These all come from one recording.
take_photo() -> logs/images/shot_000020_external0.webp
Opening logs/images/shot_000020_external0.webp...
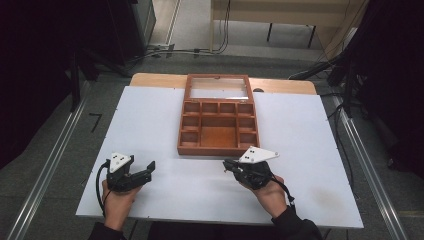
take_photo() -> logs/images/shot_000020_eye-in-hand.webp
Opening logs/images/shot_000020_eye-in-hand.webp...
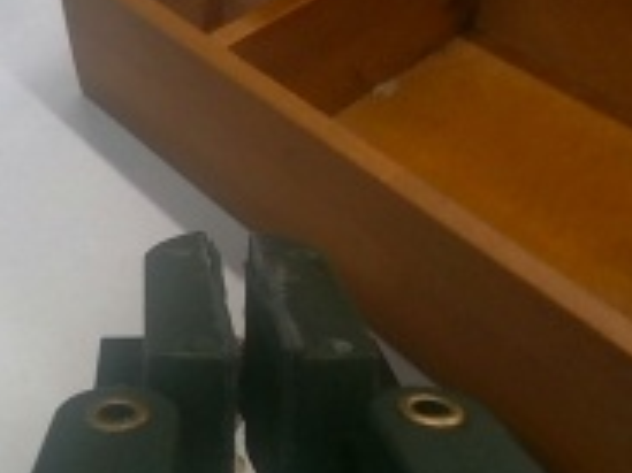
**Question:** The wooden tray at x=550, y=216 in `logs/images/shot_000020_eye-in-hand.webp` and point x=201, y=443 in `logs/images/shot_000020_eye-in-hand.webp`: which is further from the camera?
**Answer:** the wooden tray at x=550, y=216 in `logs/images/shot_000020_eye-in-hand.webp`

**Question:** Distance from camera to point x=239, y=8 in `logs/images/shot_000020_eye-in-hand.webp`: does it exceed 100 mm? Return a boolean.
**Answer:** true

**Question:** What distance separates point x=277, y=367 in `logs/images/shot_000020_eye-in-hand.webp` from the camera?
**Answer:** 79 mm

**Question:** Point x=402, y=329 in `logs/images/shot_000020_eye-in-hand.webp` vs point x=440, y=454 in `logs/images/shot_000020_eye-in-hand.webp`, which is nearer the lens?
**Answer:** point x=440, y=454 in `logs/images/shot_000020_eye-in-hand.webp`

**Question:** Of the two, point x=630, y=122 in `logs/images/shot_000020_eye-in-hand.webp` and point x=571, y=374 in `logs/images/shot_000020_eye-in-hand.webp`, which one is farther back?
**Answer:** point x=630, y=122 in `logs/images/shot_000020_eye-in-hand.webp`

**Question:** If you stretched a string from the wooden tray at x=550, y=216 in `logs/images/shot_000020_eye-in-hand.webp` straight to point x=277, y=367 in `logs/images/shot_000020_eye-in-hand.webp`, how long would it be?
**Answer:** 168 mm

